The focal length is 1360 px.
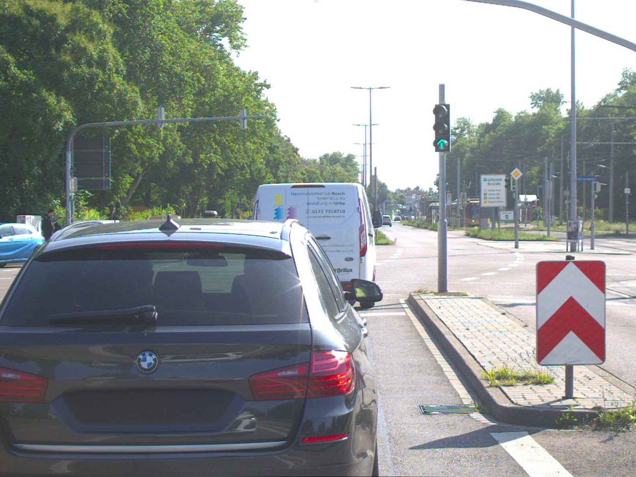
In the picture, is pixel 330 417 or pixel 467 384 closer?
pixel 330 417

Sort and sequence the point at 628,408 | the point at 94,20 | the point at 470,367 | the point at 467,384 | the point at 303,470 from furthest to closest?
the point at 94,20 > the point at 470,367 > the point at 467,384 > the point at 628,408 > the point at 303,470

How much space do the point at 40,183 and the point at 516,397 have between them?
52.7 metres

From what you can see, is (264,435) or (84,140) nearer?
(264,435)

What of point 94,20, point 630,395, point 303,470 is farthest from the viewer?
point 94,20

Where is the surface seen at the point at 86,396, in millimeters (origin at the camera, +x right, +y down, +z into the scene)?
(-889, 601, 5241)

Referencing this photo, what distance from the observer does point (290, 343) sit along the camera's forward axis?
5.32m

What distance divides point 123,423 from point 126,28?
191ft

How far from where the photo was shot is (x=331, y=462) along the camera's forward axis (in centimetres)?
524

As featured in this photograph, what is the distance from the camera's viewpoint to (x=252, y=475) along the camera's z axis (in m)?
5.15

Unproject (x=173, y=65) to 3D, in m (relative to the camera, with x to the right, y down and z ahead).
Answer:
(-7.08, -8.38, 66.53)

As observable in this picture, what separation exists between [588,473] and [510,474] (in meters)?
0.45

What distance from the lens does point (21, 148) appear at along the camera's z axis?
59016 millimetres

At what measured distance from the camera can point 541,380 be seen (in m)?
11.1

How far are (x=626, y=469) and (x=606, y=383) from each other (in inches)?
140

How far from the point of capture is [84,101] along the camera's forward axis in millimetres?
61566

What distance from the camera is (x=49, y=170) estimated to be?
6172 cm

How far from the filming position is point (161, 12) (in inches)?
2589

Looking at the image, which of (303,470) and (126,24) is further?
(126,24)

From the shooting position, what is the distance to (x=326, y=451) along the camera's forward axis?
5314 millimetres

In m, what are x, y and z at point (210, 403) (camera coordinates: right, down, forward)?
(-0.42, 0.64, 5.28)

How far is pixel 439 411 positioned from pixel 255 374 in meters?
5.37

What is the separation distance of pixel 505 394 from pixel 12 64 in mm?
47833
